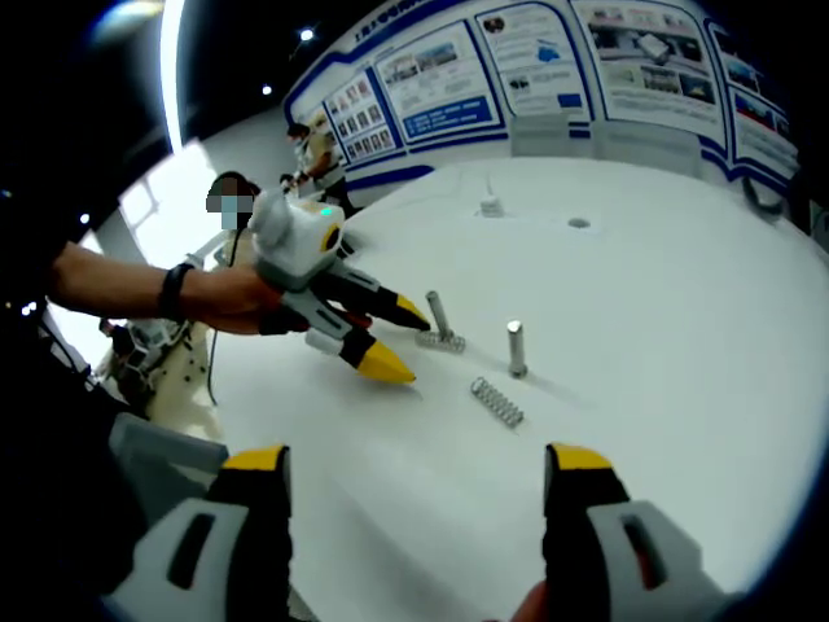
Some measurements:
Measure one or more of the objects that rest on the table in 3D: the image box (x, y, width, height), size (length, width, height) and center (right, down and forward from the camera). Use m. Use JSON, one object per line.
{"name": "silver metal pin", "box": [506, 320, 21, 58], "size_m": [0.015, 0.009, 0.057], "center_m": [0.083, 0.034, 0.206]}

